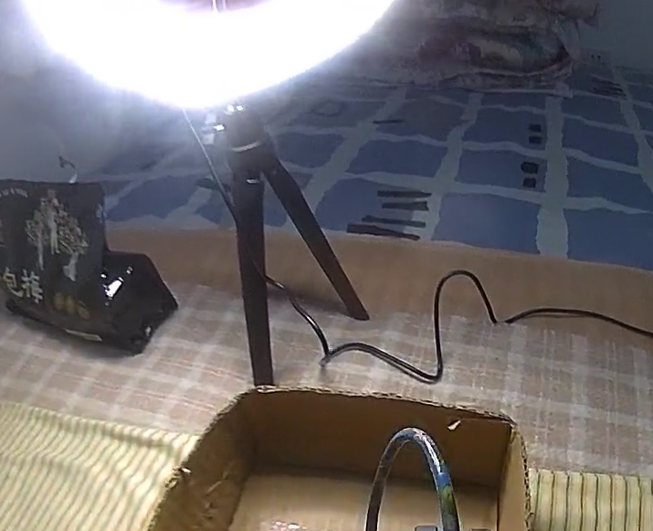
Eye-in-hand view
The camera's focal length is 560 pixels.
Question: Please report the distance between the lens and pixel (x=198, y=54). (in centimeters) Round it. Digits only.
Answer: 32

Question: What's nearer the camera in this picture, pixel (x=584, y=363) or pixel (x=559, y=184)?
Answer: pixel (x=584, y=363)

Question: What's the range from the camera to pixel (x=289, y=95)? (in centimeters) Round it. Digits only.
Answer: 108

